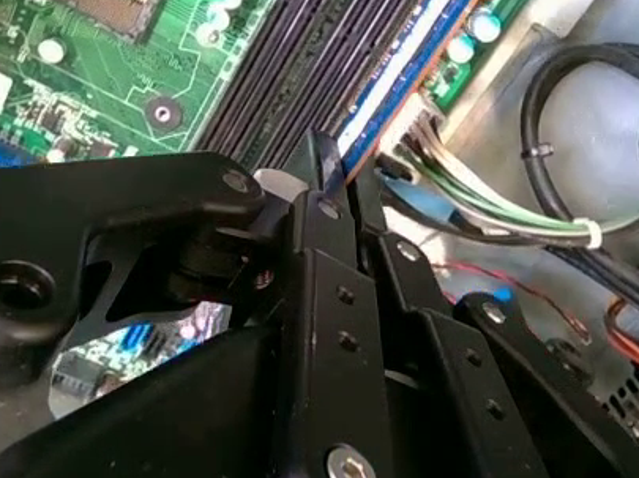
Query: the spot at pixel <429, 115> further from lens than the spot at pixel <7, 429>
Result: Yes.
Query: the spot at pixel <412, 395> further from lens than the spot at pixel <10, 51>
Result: No.
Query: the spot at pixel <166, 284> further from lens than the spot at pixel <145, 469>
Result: Yes.
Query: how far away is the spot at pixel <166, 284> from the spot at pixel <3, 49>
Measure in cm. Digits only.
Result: 12.5
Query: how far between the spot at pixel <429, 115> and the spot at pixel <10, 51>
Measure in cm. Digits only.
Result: 12.9
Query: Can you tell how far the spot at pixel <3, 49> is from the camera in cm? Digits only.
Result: 18.5
